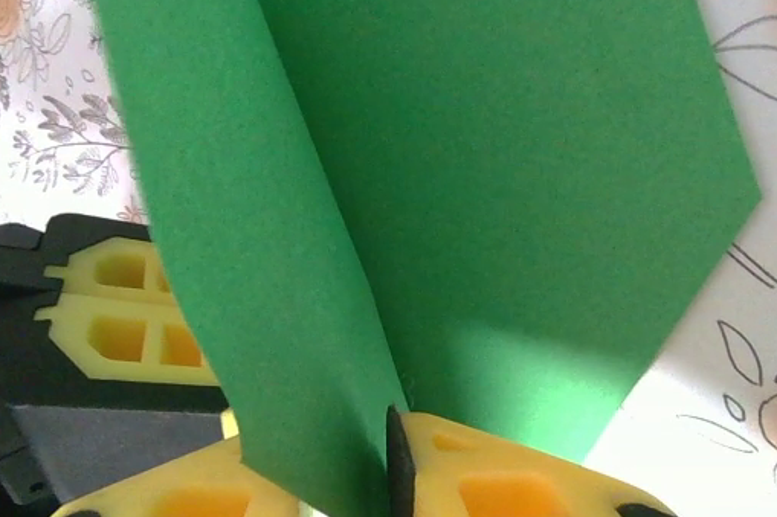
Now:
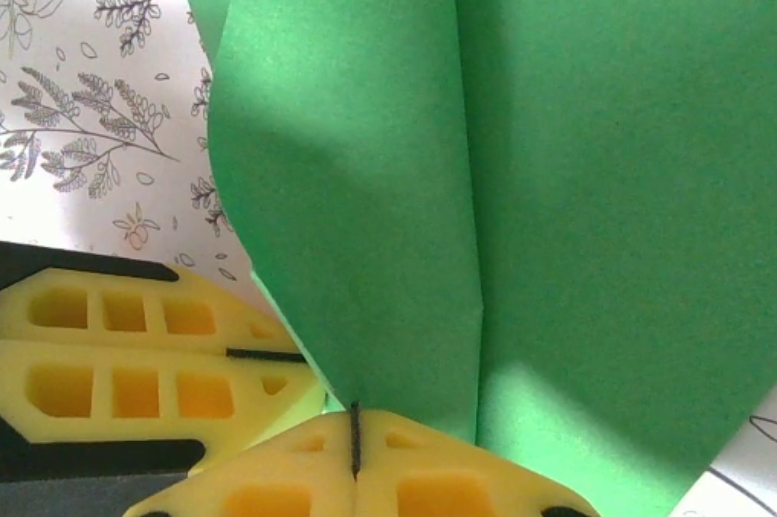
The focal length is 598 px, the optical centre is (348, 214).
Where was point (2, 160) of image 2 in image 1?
[35, 176]
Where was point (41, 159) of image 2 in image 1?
[63, 170]
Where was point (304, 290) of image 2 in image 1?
moved
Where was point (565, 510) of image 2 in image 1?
on the gripper
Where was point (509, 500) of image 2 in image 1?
on the gripper
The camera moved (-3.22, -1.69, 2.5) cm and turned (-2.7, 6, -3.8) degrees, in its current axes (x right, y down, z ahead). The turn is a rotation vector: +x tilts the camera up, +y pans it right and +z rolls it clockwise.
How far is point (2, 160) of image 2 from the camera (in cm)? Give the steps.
In image 1: (35, 176)
Lens distortion: small
Without the rotation = (35, 176) rotated by (2.7, -6, 3.8) degrees = (-47, 120)
Disparity in x = -47 - 2 = -49 px
Pixels from centre = -47 - 348 = -395 px
Depth = (focal length · move right - pixels from centre · move ahead) / disparity = (598 · (-3.22) - (-395) · 2.5) / (-49) = (-1925.56 - (-987.5)) / (-49) = -938.06 / (-49) = 19.1 cm
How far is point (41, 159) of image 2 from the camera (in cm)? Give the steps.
In image 1: (63, 170)
Lens distortion: small
Without the rotation = (63, 170) rotated by (2.7, -6, 3.8) degrees = (-15, 116)
Disparity in x = -15 - 41 = -56 px
Pixels from centre = -15 - 348 = -363 px
Depth = (focal length · move right - pixels from centre · move ahead) / disparity = (598 · (-3.22) - (-363) · 2.5) / (-56) = (-1925.56 - (-907.5)) / (-56) = -1018.06 / (-56) = 18.2 cm
